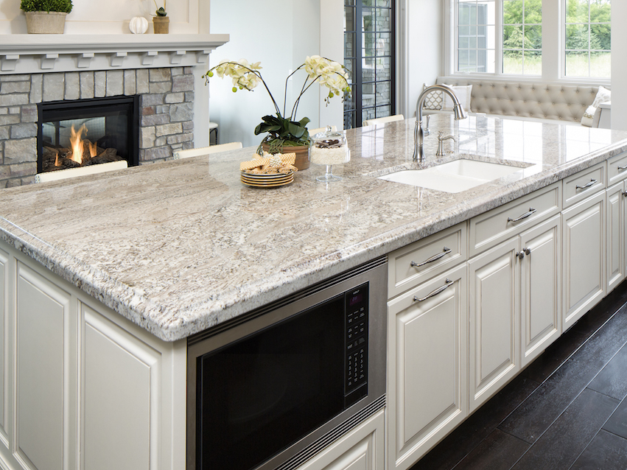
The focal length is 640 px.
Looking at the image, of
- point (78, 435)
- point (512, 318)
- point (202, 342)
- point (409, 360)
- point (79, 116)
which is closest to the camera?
point (202, 342)

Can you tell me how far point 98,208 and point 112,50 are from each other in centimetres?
254

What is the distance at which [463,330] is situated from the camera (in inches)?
86.0

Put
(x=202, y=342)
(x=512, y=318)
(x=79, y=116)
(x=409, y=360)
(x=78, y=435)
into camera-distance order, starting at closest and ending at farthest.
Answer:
(x=202, y=342), (x=78, y=435), (x=409, y=360), (x=512, y=318), (x=79, y=116)

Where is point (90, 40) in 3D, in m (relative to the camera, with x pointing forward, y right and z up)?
(4.10, -1.41, 1.23)

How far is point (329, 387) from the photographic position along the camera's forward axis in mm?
1679

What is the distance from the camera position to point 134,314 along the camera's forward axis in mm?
1303

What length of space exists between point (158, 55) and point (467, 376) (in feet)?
11.1

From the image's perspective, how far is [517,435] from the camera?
7.67 ft

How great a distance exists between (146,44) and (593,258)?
3158 mm

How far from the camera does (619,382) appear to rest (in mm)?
2703

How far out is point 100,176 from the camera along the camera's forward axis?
262 centimetres

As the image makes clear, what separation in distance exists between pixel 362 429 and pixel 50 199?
4.31ft

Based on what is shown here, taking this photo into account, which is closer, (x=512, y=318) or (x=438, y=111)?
(x=512, y=318)

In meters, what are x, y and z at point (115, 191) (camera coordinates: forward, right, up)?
(2.34, -0.72, 0.16)

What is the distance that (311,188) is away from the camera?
240 cm

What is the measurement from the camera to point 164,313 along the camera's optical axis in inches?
49.4

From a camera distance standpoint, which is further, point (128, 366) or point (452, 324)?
point (452, 324)

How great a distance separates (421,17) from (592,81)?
2177 millimetres

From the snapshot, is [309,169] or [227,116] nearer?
[309,169]

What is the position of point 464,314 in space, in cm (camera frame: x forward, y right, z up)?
(218, 52, -27)

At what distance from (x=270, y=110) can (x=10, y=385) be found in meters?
5.03

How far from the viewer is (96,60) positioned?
426 centimetres
